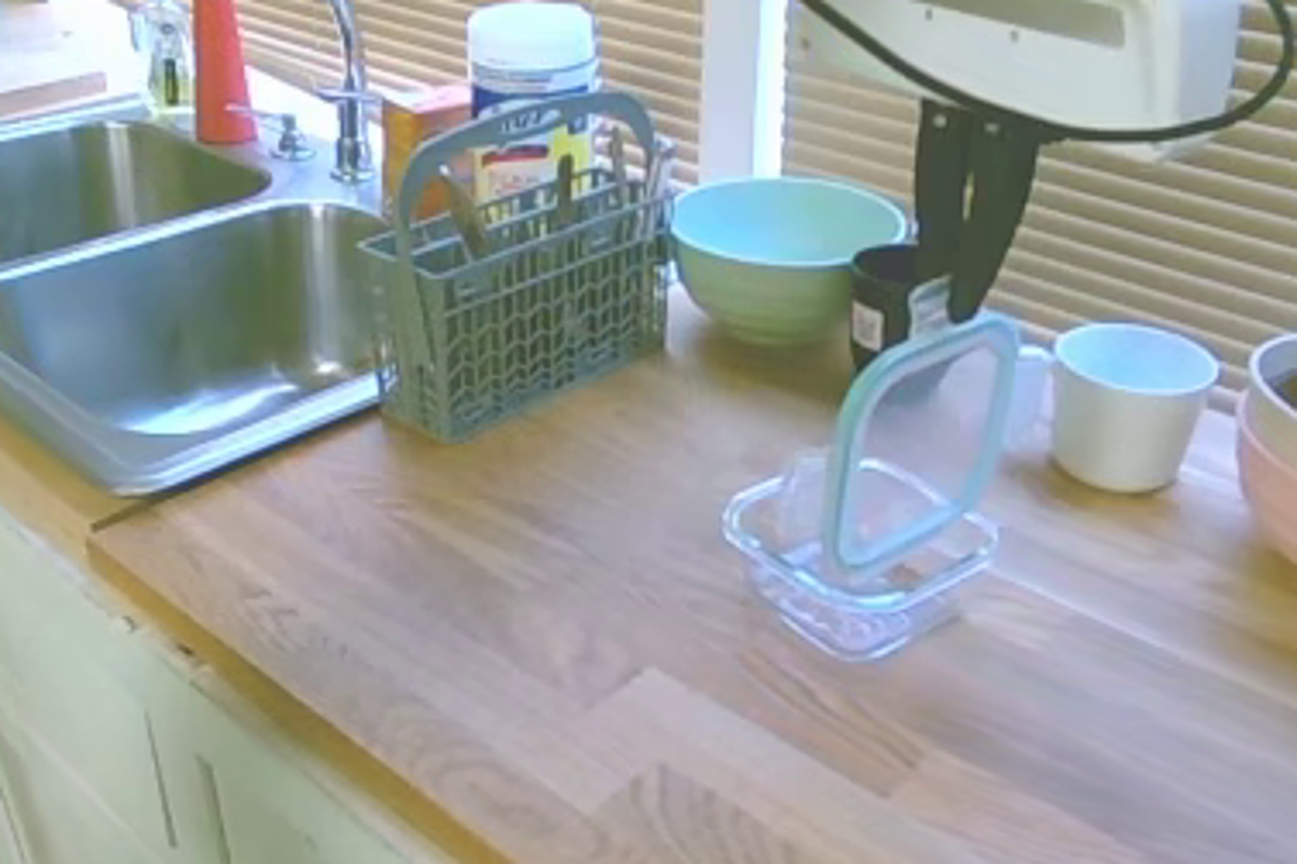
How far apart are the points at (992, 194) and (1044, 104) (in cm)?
5.2
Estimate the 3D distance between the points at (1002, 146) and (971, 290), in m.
0.07
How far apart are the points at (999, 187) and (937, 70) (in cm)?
5.6
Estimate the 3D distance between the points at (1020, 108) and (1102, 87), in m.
0.04
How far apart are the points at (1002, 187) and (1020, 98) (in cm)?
4.4
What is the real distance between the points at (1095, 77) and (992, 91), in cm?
5.0
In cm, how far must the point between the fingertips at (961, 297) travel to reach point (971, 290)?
1.5
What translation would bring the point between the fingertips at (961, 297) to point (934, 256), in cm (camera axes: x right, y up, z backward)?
-1.5, 1.8, 0.9
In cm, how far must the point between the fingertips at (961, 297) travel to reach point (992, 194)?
6.0
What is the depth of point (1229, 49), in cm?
49.2
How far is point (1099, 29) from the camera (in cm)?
50.5
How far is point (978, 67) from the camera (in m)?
0.55
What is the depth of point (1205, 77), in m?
0.49
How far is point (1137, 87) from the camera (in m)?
0.50
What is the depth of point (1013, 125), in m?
0.56
